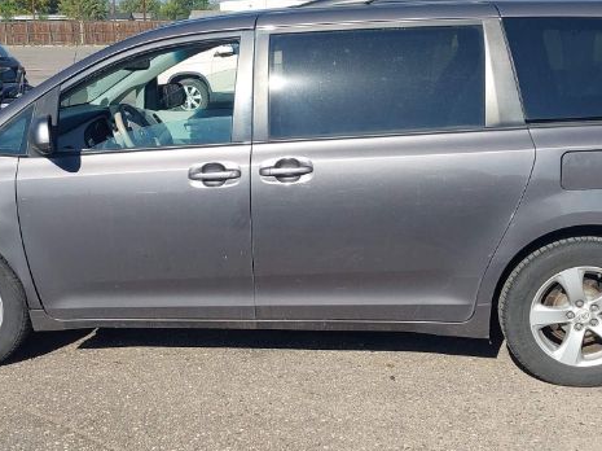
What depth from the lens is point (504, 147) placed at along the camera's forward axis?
13.5 feet

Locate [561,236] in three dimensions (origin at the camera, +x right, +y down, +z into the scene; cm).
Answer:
(129, 5, 422)

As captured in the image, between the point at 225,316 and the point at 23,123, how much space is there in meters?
1.47

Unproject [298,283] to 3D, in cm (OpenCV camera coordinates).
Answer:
(-1, 29, 431)

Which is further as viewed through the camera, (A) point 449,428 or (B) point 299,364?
(B) point 299,364

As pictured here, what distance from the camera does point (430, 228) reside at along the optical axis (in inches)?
164

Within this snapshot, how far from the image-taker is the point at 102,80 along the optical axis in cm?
468

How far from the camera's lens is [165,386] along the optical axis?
4.38 m

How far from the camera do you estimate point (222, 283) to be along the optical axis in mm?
4336

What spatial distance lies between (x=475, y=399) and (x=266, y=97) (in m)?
1.83

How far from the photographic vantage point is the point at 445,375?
14.8 feet

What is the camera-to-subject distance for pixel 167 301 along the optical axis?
4.40m

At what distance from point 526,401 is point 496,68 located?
1.65 metres

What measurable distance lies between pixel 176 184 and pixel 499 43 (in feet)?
5.75

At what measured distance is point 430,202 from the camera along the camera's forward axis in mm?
4127

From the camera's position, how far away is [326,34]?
4282 mm

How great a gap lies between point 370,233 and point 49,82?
1894 mm

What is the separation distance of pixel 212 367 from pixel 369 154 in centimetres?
147

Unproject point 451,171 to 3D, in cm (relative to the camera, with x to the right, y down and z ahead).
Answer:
(72, -26, 410)
